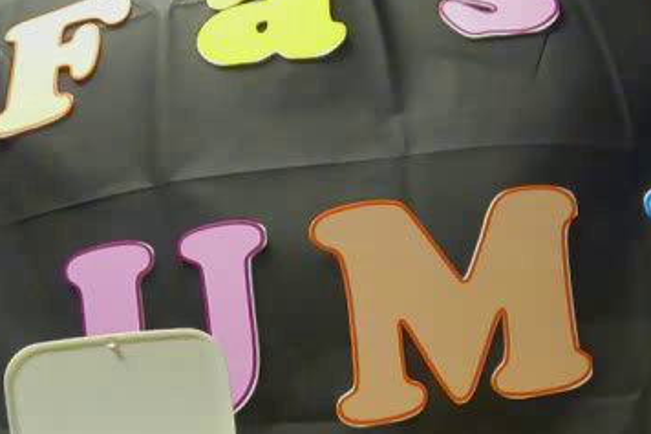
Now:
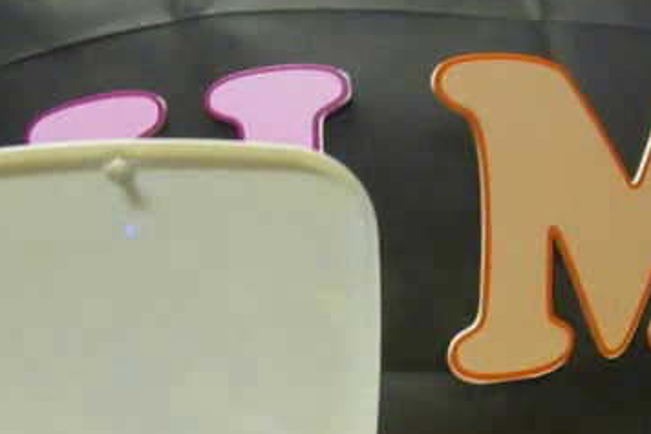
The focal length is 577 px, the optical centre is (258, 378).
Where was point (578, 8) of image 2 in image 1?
[433, 138]
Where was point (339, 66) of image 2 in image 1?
[258, 220]
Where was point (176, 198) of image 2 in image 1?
[139, 358]
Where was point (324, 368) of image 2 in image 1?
[206, 424]
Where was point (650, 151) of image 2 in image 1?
[478, 252]
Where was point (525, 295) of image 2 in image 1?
[386, 368]
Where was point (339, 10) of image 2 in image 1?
[260, 170]
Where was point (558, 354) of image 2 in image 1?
[417, 404]
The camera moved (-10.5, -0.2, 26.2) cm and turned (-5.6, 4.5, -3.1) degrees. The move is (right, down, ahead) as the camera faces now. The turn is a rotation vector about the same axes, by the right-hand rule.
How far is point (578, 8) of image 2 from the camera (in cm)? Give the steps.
Match in image 1: (433, 138)
Lens distortion: too large to triangulate
Depth by eye ≈ 36.5 cm
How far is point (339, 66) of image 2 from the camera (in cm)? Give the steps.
Match in image 1: (258, 220)
Lens distortion: too large to triangulate
Depth by eye ≈ 41.3 cm
